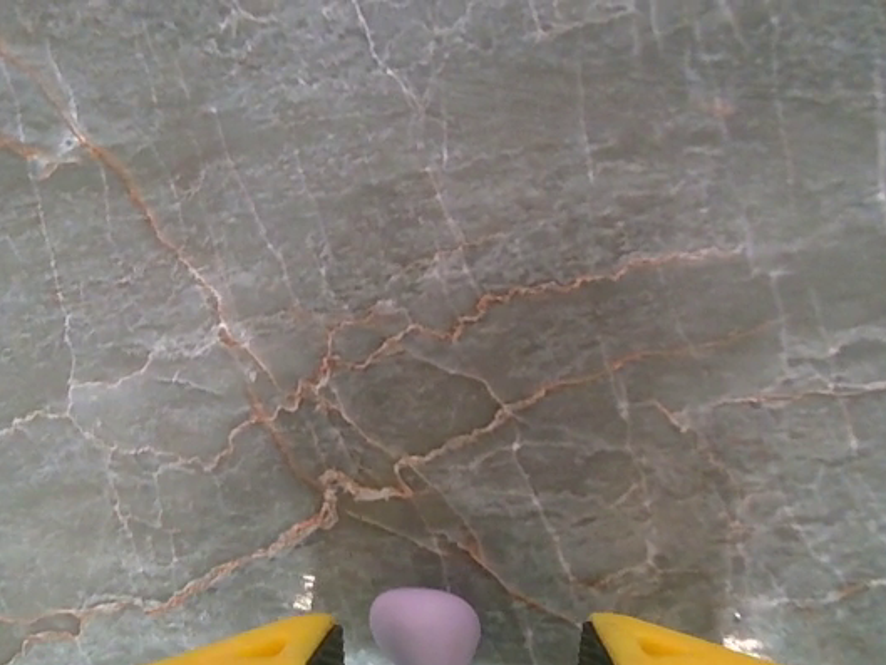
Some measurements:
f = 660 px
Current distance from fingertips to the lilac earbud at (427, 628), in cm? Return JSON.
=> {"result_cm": 0.6}
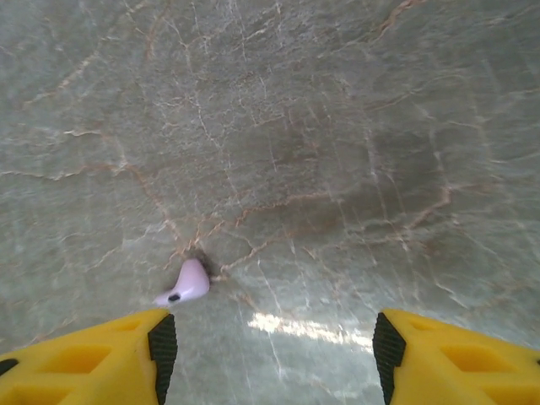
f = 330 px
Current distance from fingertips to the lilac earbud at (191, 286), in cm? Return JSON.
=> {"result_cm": 5.7}
